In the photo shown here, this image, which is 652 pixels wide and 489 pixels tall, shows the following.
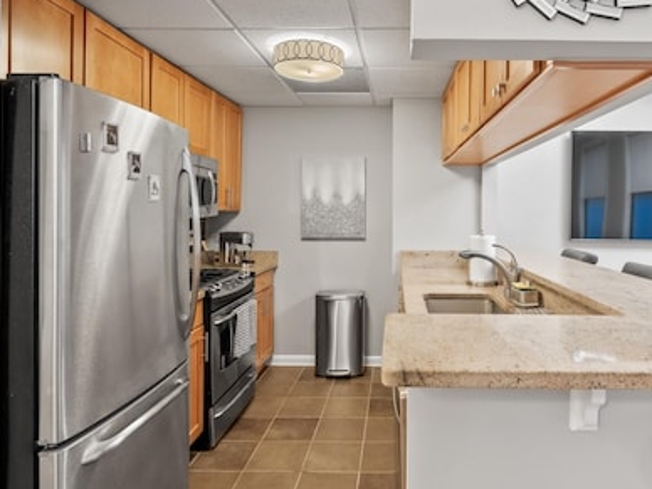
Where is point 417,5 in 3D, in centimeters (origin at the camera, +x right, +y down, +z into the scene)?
(20, -51, 100)

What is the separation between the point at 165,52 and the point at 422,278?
6.70ft

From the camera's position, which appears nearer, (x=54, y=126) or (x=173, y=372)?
(x=54, y=126)

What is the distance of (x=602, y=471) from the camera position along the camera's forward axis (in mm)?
1025

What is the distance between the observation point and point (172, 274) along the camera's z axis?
2.01 m

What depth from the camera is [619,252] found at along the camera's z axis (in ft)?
12.7

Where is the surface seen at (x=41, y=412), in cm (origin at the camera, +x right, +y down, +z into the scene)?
(-75, 45, 148)

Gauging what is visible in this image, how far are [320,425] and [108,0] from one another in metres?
2.56

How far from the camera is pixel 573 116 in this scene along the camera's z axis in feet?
5.82

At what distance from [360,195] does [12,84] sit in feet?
10.1

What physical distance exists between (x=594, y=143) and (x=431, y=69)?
5.81 feet

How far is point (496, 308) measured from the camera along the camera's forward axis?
247 cm

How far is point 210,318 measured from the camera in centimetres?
292

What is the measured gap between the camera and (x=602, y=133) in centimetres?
373

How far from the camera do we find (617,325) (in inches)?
44.0

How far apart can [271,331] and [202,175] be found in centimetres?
177

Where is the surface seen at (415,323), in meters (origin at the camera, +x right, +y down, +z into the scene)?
(0.22, 0.19, 1.18)

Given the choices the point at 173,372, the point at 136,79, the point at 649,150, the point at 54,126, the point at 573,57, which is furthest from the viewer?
the point at 649,150

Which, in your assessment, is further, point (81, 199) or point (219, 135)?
point (219, 135)

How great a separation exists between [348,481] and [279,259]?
2.25 metres

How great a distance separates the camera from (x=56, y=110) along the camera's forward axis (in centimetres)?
144

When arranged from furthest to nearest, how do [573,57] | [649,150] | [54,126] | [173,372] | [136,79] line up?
1. [649,150]
2. [136,79]
3. [173,372]
4. [54,126]
5. [573,57]

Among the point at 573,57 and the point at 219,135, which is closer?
the point at 573,57
